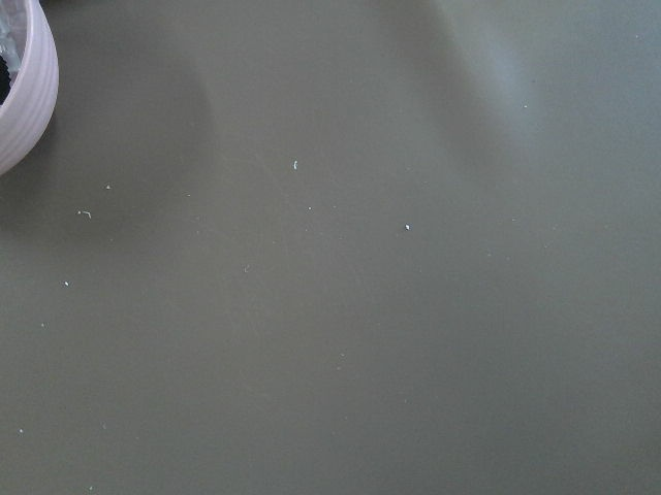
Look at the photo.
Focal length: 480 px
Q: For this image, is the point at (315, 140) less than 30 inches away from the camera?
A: yep
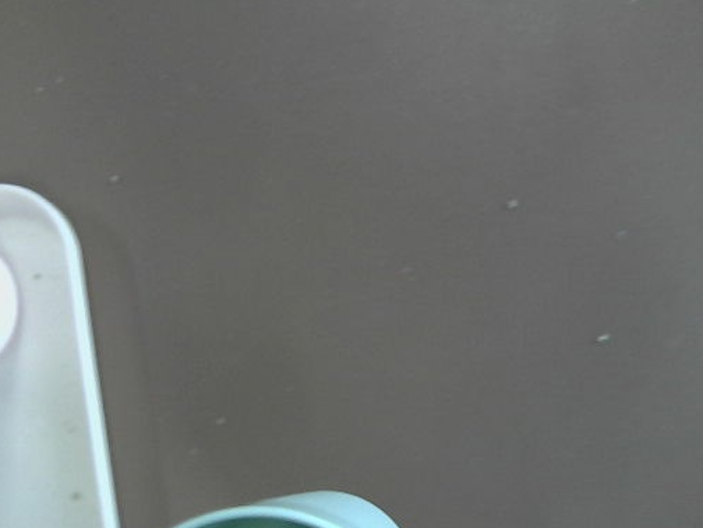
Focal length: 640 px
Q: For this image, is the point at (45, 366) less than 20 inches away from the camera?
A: yep
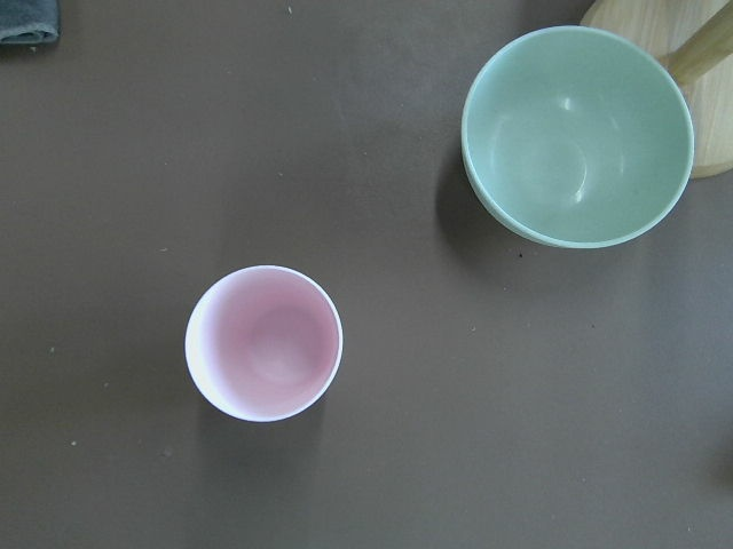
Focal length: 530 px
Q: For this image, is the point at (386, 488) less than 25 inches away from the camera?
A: yep
